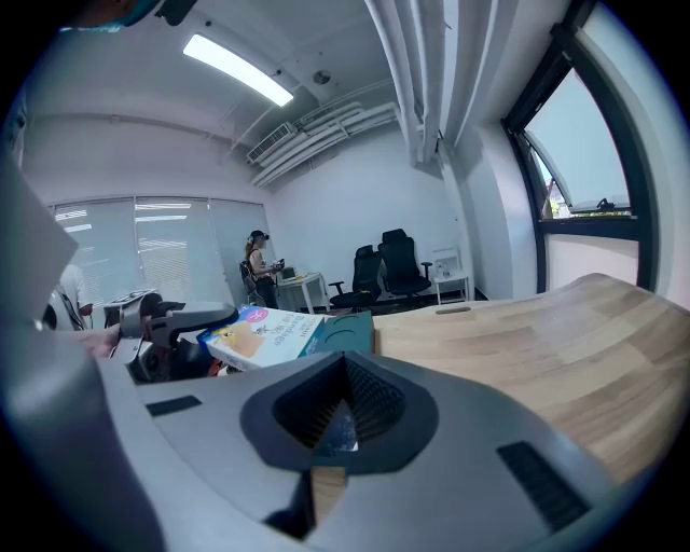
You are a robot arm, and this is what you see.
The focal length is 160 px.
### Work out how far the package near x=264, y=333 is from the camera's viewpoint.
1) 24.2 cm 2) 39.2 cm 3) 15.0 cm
3) 15.0 cm

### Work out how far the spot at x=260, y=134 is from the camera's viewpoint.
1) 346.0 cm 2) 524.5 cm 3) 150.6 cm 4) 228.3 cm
4) 228.3 cm

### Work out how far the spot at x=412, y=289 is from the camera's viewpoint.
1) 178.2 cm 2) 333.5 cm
1) 178.2 cm

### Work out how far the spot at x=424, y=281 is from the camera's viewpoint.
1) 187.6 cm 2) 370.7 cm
1) 187.6 cm

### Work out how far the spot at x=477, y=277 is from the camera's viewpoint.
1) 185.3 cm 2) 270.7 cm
1) 185.3 cm

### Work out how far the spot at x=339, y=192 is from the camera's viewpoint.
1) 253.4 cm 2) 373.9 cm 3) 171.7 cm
1) 253.4 cm

